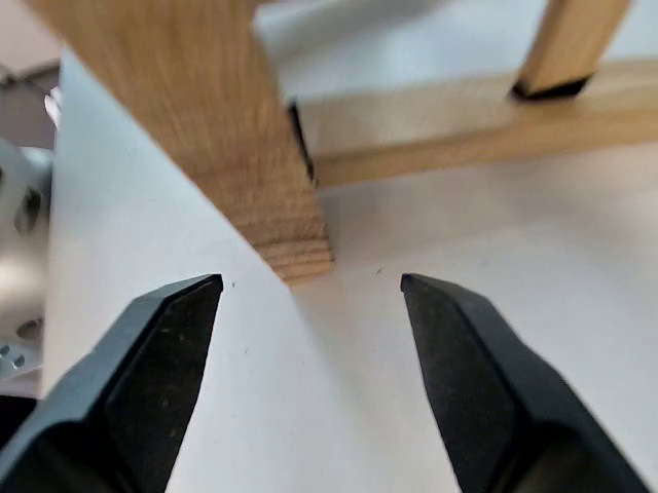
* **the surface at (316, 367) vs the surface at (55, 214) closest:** surface at (316, 367)
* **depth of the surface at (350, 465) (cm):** 11.2
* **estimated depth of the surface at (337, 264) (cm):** 14.3
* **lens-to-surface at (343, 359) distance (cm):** 12.7
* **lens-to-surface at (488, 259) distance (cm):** 13.6
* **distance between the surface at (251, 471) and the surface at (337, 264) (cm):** 8.7
